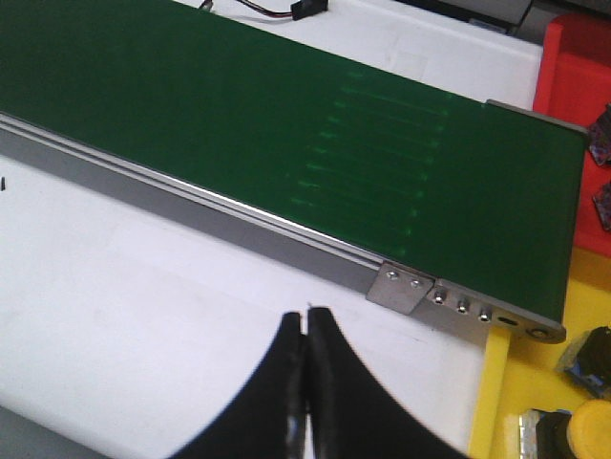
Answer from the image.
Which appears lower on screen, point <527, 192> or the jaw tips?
the jaw tips
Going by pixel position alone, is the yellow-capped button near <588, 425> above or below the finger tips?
below
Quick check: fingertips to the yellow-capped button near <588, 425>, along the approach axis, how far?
9.6 cm
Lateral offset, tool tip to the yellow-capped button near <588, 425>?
right 14.5 cm
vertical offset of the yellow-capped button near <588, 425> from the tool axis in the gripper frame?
down 11.6 cm
